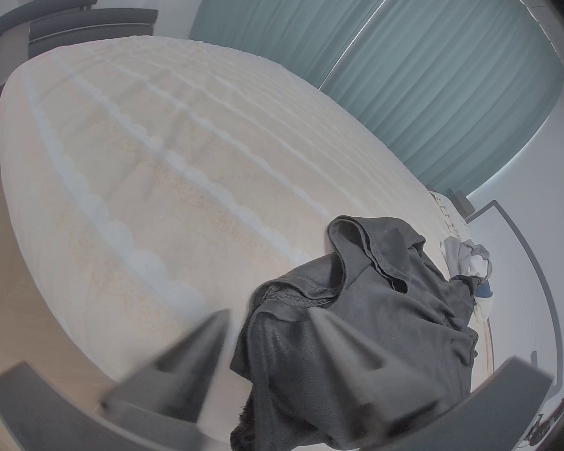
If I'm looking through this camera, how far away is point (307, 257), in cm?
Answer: 15 centimetres
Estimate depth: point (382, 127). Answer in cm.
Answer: 129 centimetres
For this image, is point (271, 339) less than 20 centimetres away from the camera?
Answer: yes
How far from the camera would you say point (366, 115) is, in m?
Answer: 1.28 metres
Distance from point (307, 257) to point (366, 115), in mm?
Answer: 1641 millimetres
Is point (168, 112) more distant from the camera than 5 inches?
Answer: yes
